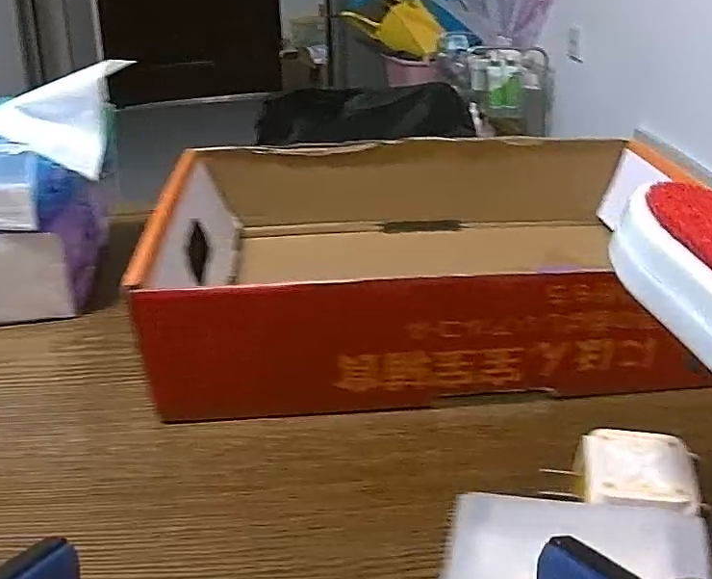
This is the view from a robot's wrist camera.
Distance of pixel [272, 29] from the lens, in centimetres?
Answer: 443.2cm.
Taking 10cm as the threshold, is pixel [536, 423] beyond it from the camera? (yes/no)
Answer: Yes.
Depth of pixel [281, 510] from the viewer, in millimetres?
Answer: 273mm.
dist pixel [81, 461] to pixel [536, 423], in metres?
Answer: 0.207m.
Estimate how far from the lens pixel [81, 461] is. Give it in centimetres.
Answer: 29.8cm.
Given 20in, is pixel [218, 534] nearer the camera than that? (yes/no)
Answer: Yes.
